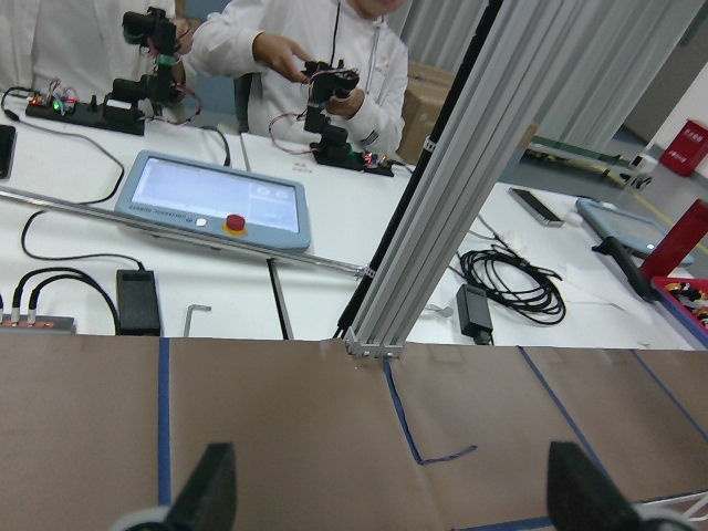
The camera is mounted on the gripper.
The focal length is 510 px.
Query: Distance of the spot at pixel x=44, y=42 from the lens in centimetres? Return JSON.
Result: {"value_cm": 115.0}
Query: Estimate the distance that separates the spot at pixel x=321, y=491 and the spot at pixel x=208, y=458. Report lengths in centimetres. Return JSON.
Result: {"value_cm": 36.6}
Query: Assess if the spot at pixel x=659, y=407 is at a larger distance from the camera than the spot at pixel x=208, y=458. Return JSON.
Result: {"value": true}
